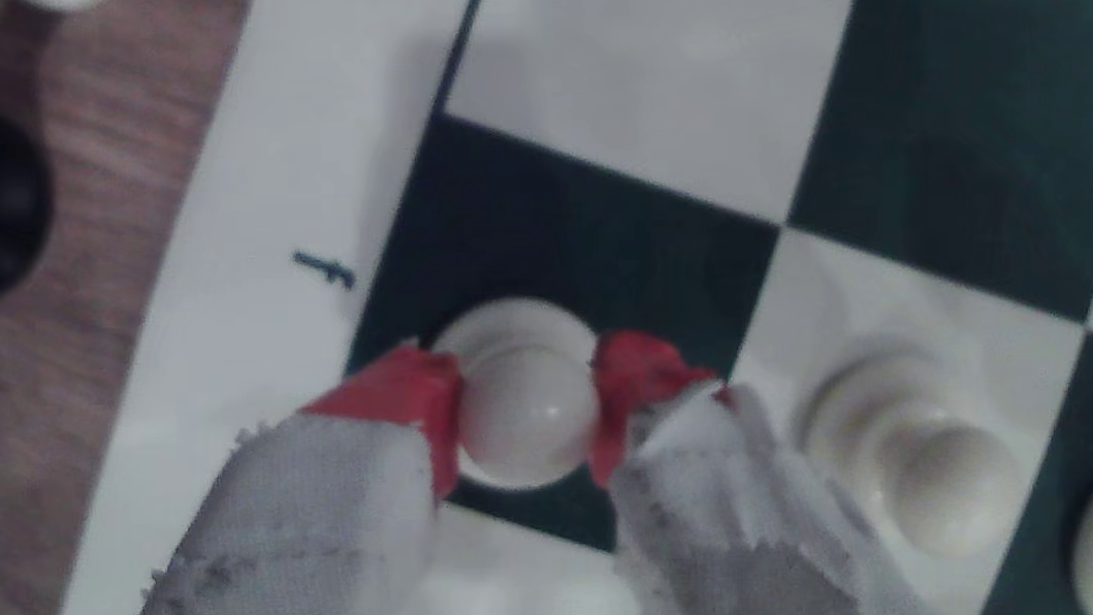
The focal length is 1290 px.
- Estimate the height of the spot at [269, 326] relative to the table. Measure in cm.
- 0.0 centimetres.
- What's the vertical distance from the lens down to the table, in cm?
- 12.9 centimetres.
